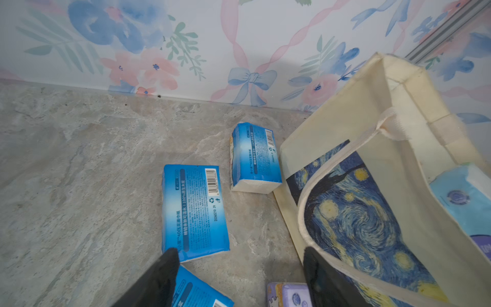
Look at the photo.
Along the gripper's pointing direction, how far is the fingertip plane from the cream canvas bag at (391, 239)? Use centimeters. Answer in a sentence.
In the pointing direction, the distance still to close between the jaws and the cream canvas bag is 9.5cm.
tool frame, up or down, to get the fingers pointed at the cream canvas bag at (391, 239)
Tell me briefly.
You'd move down.
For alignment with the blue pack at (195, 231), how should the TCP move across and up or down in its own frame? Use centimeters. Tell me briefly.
You'd move 6.4cm to the left and 10.6cm down.
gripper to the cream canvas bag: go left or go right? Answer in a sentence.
Horizontally, the cream canvas bag is offset from the gripper to the right.
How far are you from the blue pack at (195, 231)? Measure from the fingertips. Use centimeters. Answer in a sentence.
The straight-line distance between the gripper tips and the blue pack at (195, 231) is 16.3cm.
